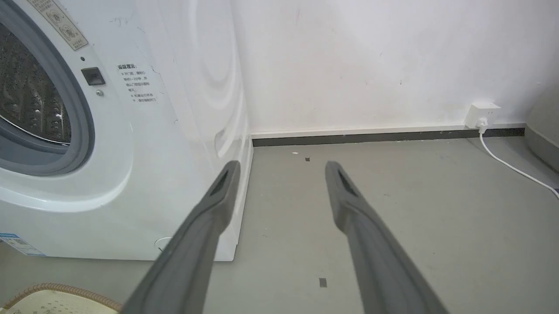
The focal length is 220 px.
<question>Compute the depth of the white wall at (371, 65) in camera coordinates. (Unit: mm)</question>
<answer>731 mm, roughly.</answer>
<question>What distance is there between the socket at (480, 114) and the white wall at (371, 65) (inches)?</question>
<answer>Roughly 19.0 in.</answer>
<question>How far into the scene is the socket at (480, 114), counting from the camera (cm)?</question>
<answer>79.4 cm from the camera.</answer>
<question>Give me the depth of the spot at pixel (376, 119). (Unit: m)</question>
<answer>The camera is 0.850 m from the spot at pixel (376, 119).</answer>
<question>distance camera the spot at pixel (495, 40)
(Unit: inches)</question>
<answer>Estimated at 26.3 in.</answer>
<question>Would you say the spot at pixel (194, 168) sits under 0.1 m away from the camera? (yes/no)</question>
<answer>No</answer>
